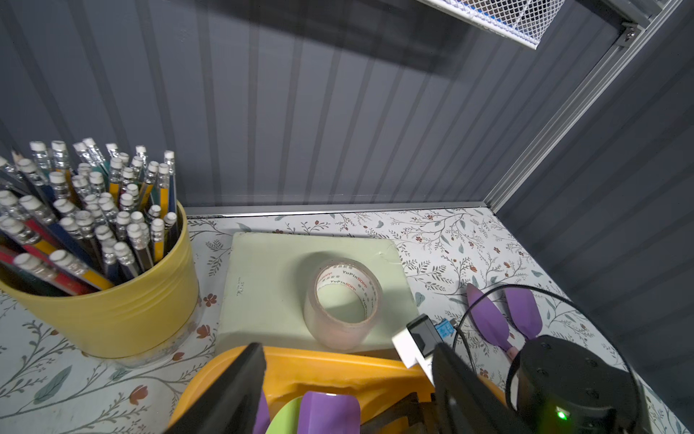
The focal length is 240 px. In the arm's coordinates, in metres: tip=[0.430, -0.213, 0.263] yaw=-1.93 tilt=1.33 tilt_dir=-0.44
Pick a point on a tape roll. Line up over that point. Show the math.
Tape roll: pixel (341, 335)
Where the gripper would land: below the picture
Offset right in the picture ≈ 0.047 m
Offset up in the picture ≈ 0.086 m
Picture right, in the arm's axes = (cos(yaw), sin(yaw)) = (cos(-1.93), sin(-1.93)) = (-0.352, -0.936)
Picture up, in the arm's axes = (-sin(yaw), cos(yaw)) = (0.936, -0.352)
Move = offset right · picture right + offset up · picture up = 0.047 · (-0.352, -0.936) + 0.086 · (0.936, -0.352) = (0.064, -0.074) m
Goal = tip + move = (0.430, -0.213) + (0.064, -0.074) = (0.494, -0.287) m
Length of the move = √(0.064² + (-0.074)²) = 0.098 m
Lined up before the move (within 0.02 m)? 0.098 ≥ 0.02, so no
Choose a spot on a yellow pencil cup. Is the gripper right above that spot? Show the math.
Yellow pencil cup: pixel (119, 321)
Where the gripper would land: below the picture
Offset right in the picture ≈ -0.146 m
Offset up in the picture ≈ 0.055 m
Picture right, in the arm's axes = (cos(yaw), sin(yaw)) = (cos(-1.93), sin(-1.93)) = (-0.352, -0.936)
Picture up, in the arm's axes = (-sin(yaw), cos(yaw)) = (0.936, -0.352)
Move = offset right · picture right + offset up · picture up = -0.146 · (-0.352, -0.936) + 0.055 · (0.936, -0.352) = (0.103, 0.117) m
Goal = tip + move = (0.430, -0.213) + (0.103, 0.117) = (0.533, -0.096) m
Length of the move = √(0.103² + 0.117²) = 0.156 m
Lined up (within 0.02 m)? 0.156 ≥ 0.02, so no
